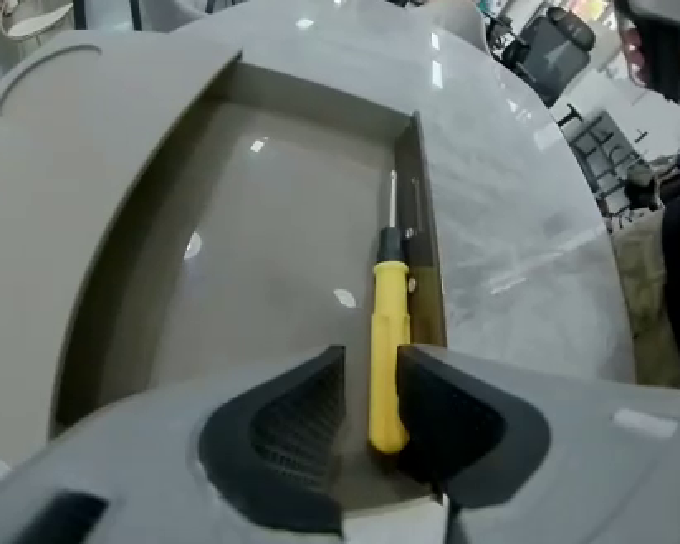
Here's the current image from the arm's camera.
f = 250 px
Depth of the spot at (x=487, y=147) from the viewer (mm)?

about 246 mm

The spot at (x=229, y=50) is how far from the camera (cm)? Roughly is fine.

about 12 cm

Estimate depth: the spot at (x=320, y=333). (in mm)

about 132 mm

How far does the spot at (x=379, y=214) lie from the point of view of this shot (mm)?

about 166 mm

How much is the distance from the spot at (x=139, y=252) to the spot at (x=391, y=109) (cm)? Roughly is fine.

about 19 cm

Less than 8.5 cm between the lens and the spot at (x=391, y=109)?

no

